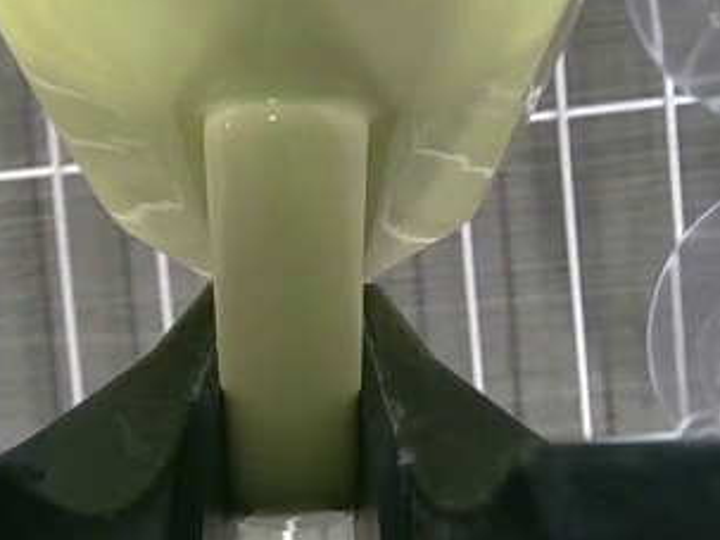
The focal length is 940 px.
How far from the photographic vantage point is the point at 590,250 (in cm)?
28.3

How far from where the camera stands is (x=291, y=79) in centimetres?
7.7

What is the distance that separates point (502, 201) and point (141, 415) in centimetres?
20.4

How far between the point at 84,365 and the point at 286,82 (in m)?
0.232

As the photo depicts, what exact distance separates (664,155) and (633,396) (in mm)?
72

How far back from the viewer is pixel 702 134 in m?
0.278

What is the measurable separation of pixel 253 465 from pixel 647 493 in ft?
0.250

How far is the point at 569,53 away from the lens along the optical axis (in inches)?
10.86

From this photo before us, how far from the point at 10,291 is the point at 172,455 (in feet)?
0.737

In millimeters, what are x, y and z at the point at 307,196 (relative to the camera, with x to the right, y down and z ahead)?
(-5, -7, 83)

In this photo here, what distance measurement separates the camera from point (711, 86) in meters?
0.227

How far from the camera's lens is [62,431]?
0.086 m

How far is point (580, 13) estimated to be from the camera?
0.899ft

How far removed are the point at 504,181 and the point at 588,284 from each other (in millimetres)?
39

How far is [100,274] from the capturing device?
0.286 m

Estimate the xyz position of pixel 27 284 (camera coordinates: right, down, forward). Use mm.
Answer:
(-104, 4, 287)

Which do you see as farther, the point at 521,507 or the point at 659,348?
the point at 659,348

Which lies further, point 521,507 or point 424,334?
point 424,334

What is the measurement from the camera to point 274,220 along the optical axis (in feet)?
0.275

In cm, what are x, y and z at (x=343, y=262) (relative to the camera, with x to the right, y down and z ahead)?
(-0.2, -0.1, 8.9)
